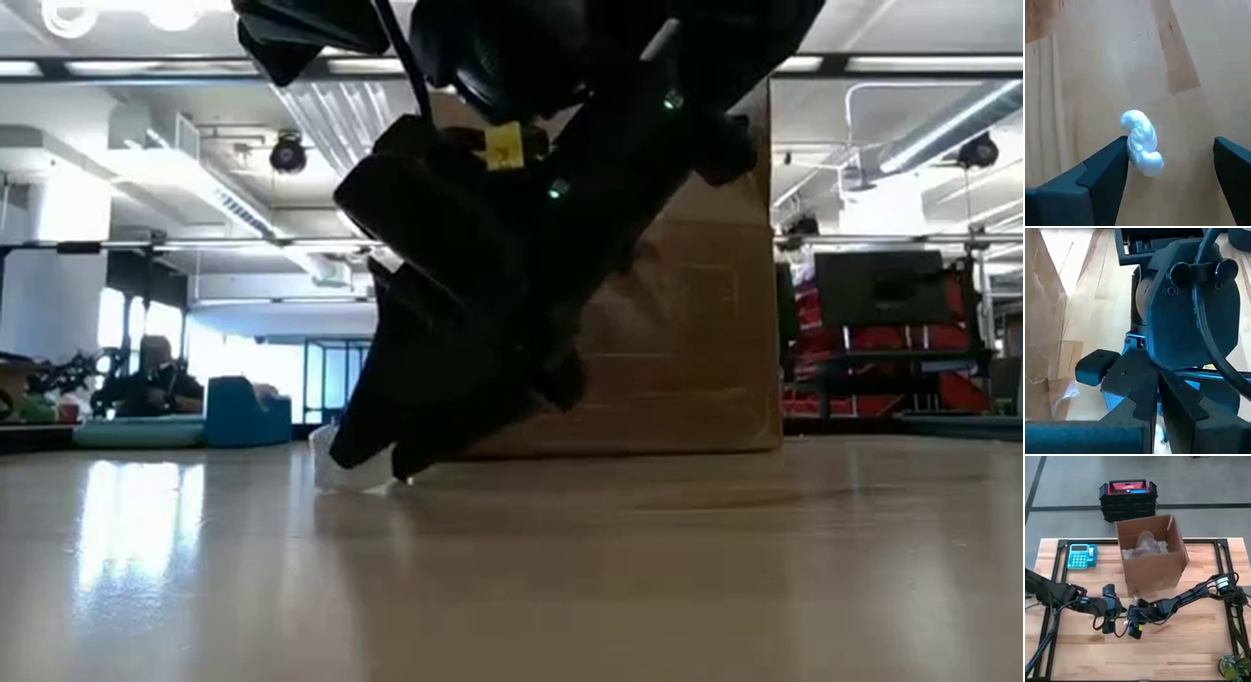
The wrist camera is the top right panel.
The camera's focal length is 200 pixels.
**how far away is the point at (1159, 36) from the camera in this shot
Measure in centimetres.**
12.8 centimetres

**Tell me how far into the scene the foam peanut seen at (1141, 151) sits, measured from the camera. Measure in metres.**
0.104 metres

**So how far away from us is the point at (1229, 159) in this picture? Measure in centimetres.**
8.3 centimetres

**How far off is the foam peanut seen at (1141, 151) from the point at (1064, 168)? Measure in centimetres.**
4.4 centimetres

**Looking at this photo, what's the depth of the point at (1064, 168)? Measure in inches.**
4.5 inches

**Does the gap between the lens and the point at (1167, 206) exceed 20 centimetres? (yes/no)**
no

